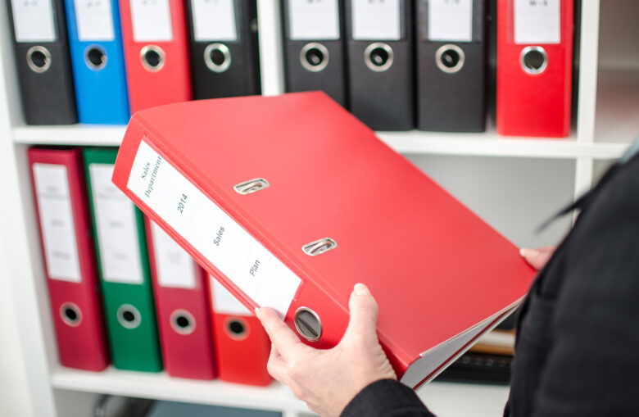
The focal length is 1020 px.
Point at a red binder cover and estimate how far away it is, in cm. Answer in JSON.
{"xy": [319, 223], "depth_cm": 100.1}
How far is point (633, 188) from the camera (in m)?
0.758
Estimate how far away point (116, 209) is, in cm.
132.5
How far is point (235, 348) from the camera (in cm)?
133.1
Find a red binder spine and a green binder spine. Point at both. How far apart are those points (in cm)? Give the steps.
Red binder spine: at (69, 256), depth ~ 135.5 cm
Green binder spine: at (123, 269), depth ~ 134.3 cm
Gap across the image ~ 7.6 cm
Depth gap = 135.5 - 134.3 = 1.2 cm
Distance = sqrt(gap across the image**2 + depth gap**2) = sqrt(7.6**2 + 1.2**2) = 7.7 cm
